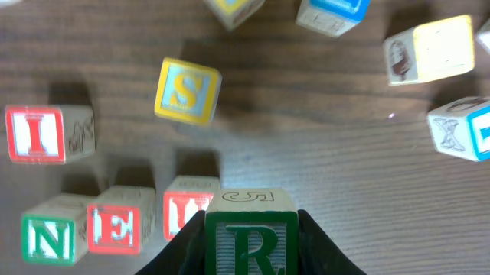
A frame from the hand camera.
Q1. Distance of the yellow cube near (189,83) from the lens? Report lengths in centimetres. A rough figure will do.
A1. Around 13 cm

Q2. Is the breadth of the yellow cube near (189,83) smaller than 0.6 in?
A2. No

